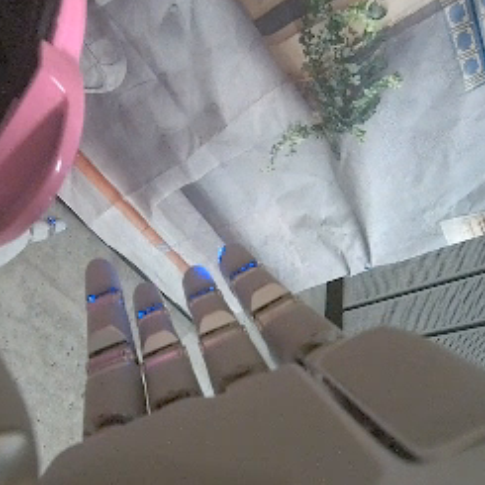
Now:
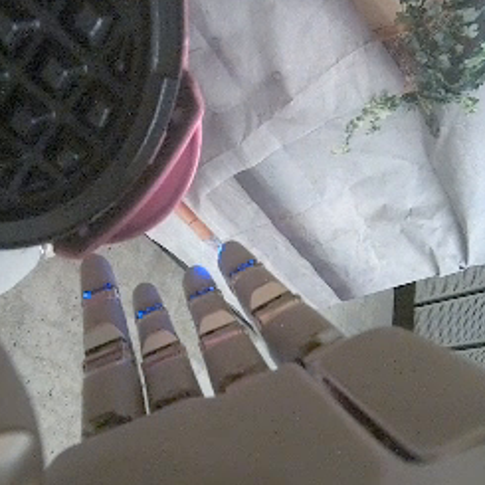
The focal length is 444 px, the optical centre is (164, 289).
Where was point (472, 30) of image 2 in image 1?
[356, 79]
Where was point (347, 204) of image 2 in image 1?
[274, 214]
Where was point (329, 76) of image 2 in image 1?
[255, 108]
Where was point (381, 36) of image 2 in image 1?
[292, 79]
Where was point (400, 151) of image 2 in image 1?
[313, 170]
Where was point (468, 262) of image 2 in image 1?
[371, 263]
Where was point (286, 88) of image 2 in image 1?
[221, 116]
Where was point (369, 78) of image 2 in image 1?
[286, 111]
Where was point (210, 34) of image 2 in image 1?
[159, 70]
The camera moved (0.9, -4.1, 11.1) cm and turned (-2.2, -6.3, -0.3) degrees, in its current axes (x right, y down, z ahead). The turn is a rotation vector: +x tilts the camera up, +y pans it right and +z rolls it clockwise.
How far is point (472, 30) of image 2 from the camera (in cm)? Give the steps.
In image 1: (356, 79)
Lens distortion: small, but non-square pixels can throw off triangulation
Depth ≈ 49.2 cm
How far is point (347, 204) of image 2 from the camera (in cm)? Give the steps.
In image 1: (274, 214)
Lens distortion: small, but non-square pixels can throw off triangulation
Depth ≈ 77.4 cm
